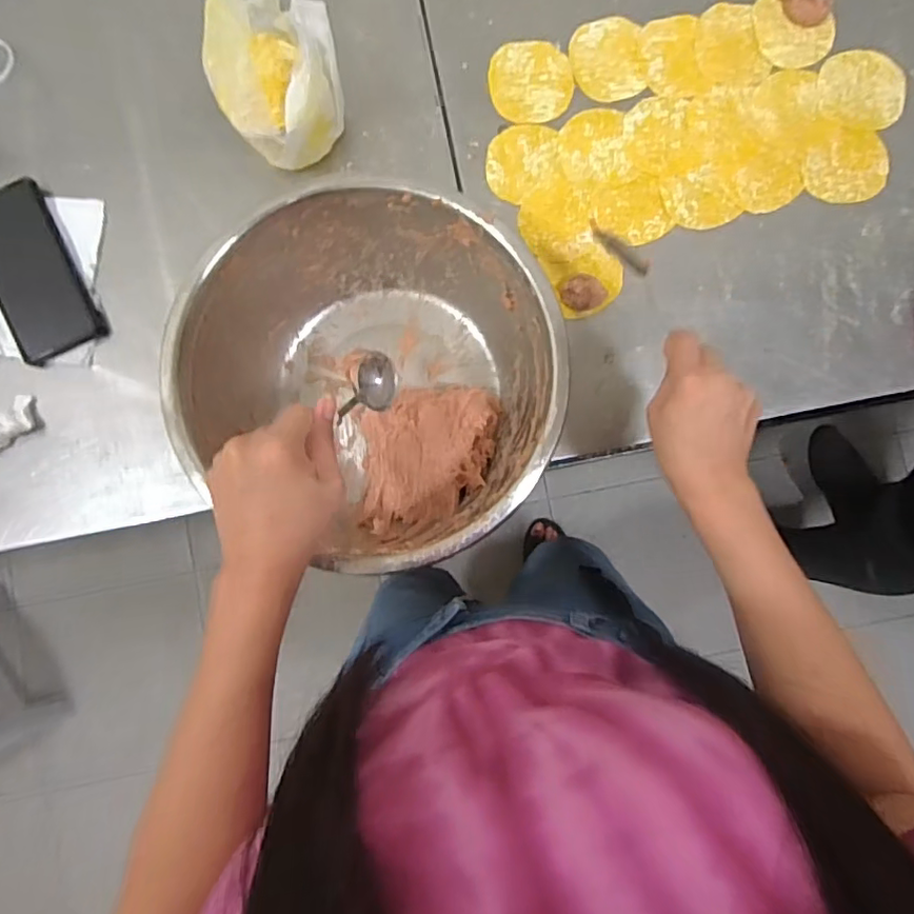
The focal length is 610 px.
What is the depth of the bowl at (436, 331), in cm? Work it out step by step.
Endpoints: (158, 377), (568, 377)
True size ≈ 33.9 cm
Size in pixels = 568 - 158 = 410 px
Distance = focal length · true size / size in pixels = 610 · 33.9 / 410 = 50.4 cm
